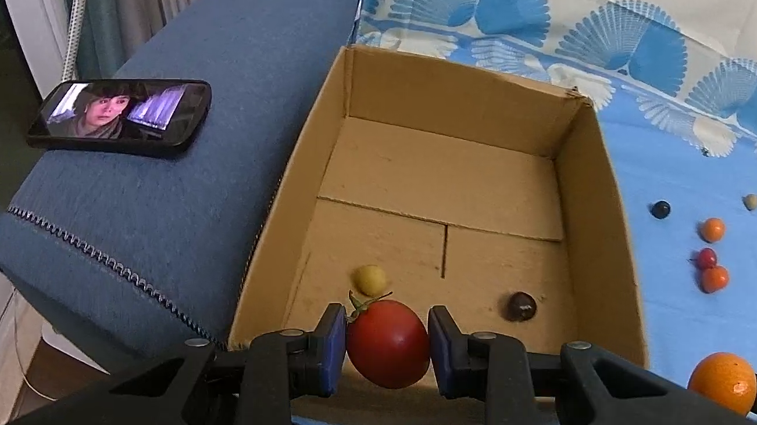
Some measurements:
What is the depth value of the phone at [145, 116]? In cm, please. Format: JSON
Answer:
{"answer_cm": 28.1}
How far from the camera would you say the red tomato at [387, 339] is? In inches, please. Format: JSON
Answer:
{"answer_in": 5.4}
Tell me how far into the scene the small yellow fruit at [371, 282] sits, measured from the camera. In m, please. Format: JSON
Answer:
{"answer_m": 0.365}
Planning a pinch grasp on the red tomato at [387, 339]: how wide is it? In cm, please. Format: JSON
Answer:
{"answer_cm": 3.1}
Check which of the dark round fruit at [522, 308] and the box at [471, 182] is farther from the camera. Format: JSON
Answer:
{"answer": "box"}
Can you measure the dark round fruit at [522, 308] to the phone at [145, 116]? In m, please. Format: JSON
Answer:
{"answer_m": 0.347}
